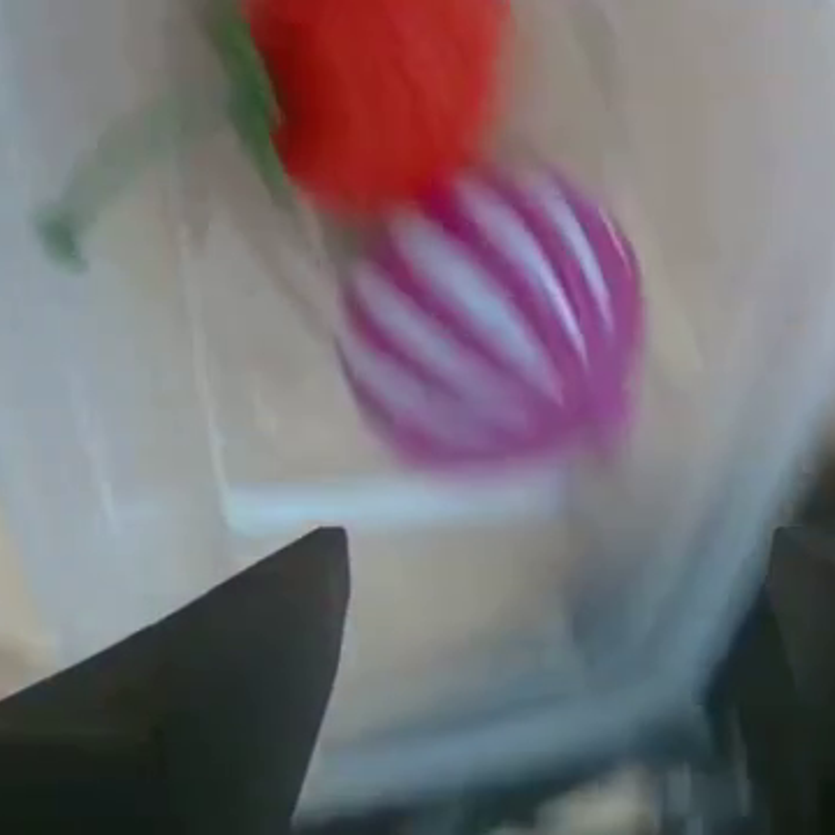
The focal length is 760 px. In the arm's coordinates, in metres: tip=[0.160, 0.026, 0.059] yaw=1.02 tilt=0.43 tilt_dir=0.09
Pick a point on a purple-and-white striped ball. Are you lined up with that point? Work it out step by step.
Purple-and-white striped ball: at (488, 323)
Going straight down, the gripper lands at: (516, 422)
Offset right in the image: about -0.003 m
Offset up in the image: about 0.019 m
Image right, in the arm's axes = (cos(yaw), sin(yaw)) = (cos(1.02), sin(1.02)) = (0.523, 0.852)
Image up, in the arm's axes = (-sin(yaw), cos(yaw)) = (-0.852, 0.523)
Move = offset right * image right + offset up * image up = -0.003 * (0.523, 0.852) + 0.019 * (-0.852, 0.523) = (-0.018, 0.007) m
New position = tip + move = (0.160, 0.026) + (-0.018, 0.007) = (0.142, 0.033) m
Length of the move = sqrt((-0.018)^2 + 0.007^2) = 0.019 m
Lined up (within 0.02 m)? 0.019 < 0.02, so yes
